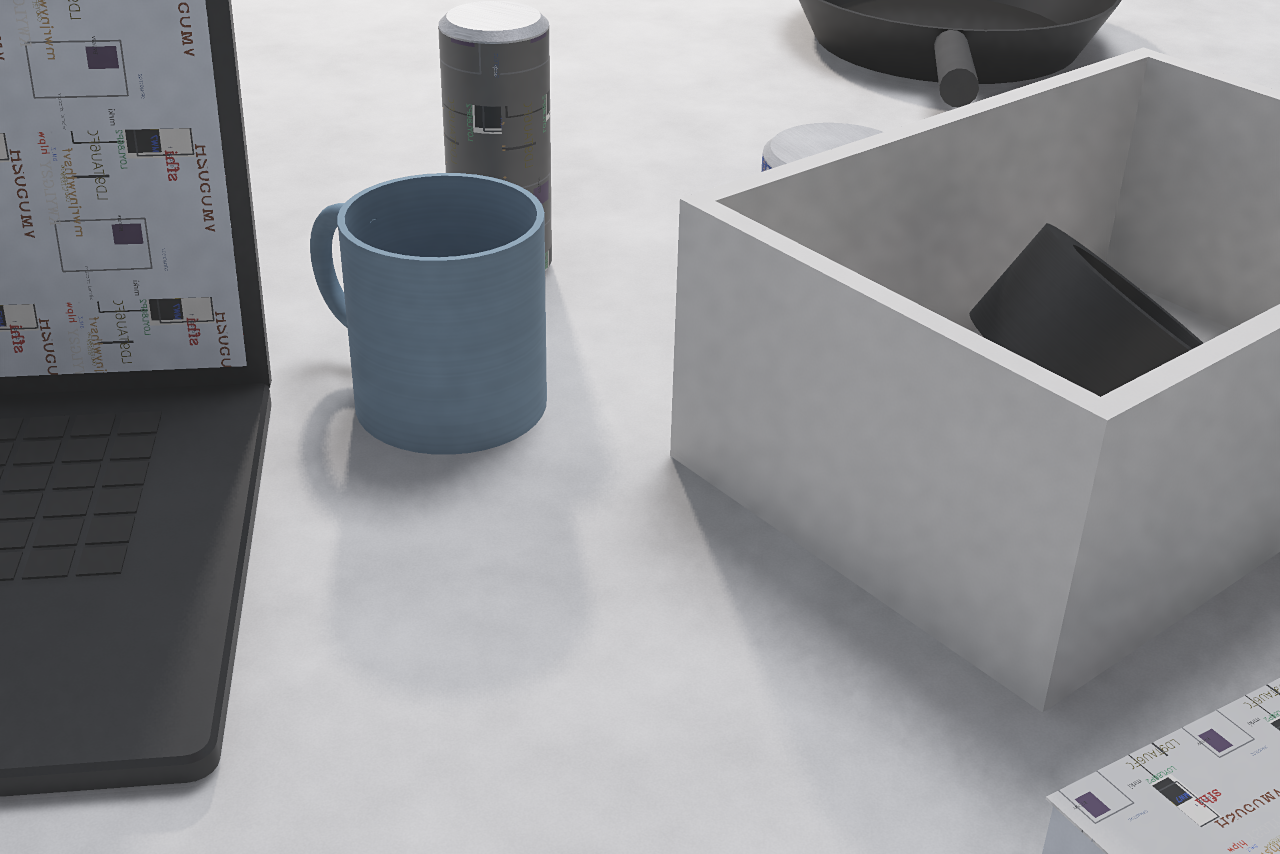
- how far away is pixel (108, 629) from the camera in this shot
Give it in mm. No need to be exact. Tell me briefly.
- Depth: 537 mm.
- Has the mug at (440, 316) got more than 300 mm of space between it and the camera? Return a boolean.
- True
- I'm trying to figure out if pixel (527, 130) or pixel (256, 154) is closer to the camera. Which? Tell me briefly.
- The closer one is pixel (527, 130).
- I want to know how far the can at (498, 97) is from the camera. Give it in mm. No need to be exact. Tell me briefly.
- About 726 mm.
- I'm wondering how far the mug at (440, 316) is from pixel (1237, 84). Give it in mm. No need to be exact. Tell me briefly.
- 389 mm or so.
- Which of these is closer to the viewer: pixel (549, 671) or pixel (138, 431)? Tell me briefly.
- That's pixel (549, 671).
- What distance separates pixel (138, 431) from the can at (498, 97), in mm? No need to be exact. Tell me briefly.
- approx 229 mm
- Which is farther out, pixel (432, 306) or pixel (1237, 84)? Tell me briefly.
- pixel (1237, 84)
